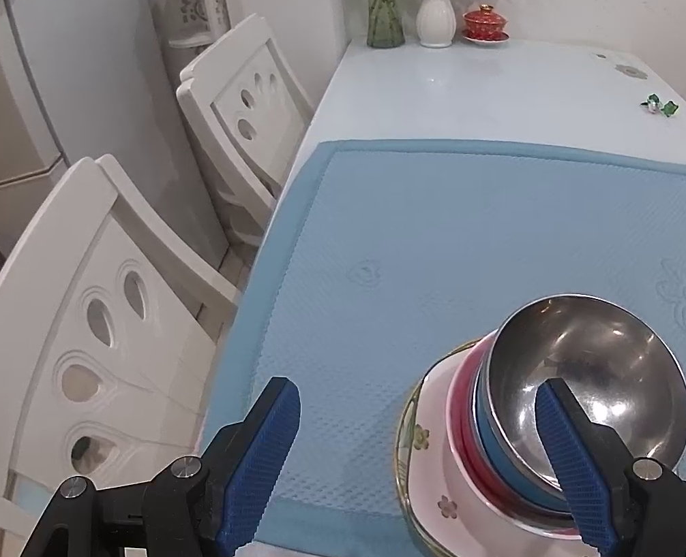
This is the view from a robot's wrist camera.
1. Along the viewing direction, how far away is the red lidded cup located at (x=485, y=22)?
I'd say 76.1 cm.
2. Work out how much farther the point at (x=584, y=250) lies from the camera than the white floral plate located at (x=459, y=509) does.
17.1 cm, approximately.
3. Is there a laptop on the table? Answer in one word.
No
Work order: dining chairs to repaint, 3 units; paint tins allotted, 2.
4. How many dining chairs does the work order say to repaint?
3 units
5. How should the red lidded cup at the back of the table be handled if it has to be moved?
Keep it upright and support it from below so the lid doesn't slip off.
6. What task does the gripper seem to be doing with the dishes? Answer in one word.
Stacking
7. Of the blue mat located at (x=487, y=244) and the white table located at (x=487, y=94), which has the smaller depth?
The blue mat, I think.
